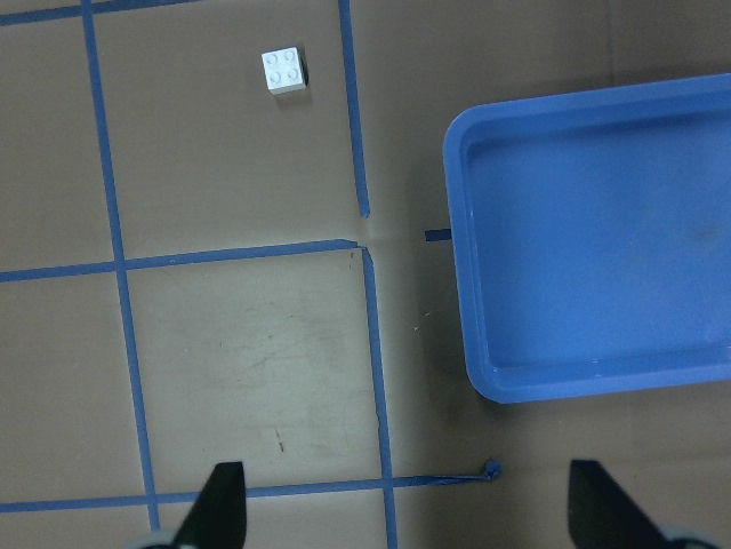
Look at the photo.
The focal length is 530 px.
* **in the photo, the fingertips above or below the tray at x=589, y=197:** Below.
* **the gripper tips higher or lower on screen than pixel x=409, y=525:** Higher.
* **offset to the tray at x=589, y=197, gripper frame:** Right 0.193 m; up 0.095 m; forward 0.342 m.
